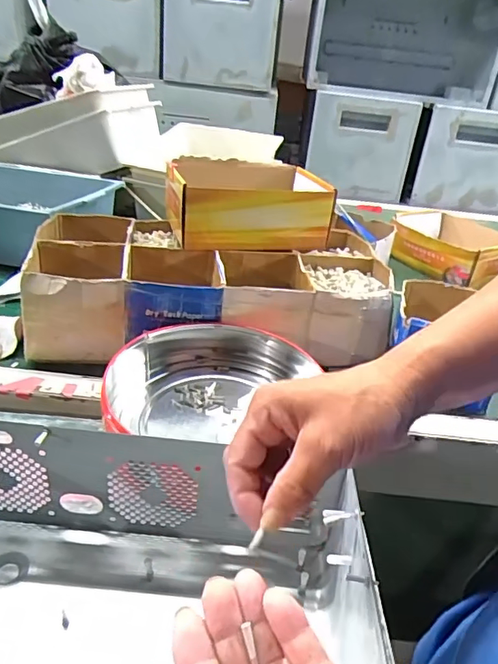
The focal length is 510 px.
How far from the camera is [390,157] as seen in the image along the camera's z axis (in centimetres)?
155.5

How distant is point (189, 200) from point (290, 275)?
19.2 centimetres

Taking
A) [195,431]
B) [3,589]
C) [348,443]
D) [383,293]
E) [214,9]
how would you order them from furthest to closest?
[214,9] > [383,293] > [195,431] > [3,589] > [348,443]

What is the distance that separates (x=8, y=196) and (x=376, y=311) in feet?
2.820

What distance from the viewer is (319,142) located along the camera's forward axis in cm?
152.4

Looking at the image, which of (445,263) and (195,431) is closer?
(195,431)

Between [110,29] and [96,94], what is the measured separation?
0.557m

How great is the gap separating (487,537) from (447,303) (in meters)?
0.732

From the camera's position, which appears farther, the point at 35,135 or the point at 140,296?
the point at 35,135

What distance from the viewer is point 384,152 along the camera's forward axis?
1.552 meters

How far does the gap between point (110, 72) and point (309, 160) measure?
681mm

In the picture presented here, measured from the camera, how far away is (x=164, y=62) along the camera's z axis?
1455 millimetres

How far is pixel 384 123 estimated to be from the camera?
1509 millimetres

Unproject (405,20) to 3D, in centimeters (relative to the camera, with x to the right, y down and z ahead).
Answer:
(51.8, -103.1, 167.5)

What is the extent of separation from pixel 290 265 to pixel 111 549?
1.572 feet

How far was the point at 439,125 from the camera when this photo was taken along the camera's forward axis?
1493 millimetres

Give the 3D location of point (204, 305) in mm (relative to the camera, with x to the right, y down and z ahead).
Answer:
(-57, -33, 640)

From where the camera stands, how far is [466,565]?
4.082ft

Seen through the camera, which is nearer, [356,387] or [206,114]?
[356,387]

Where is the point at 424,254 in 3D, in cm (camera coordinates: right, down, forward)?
(36.7, -16.2, 105.6)

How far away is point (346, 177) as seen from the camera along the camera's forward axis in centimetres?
158.4

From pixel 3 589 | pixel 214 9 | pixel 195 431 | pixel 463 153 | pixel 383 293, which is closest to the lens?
pixel 3 589

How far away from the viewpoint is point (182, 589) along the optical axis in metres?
0.404
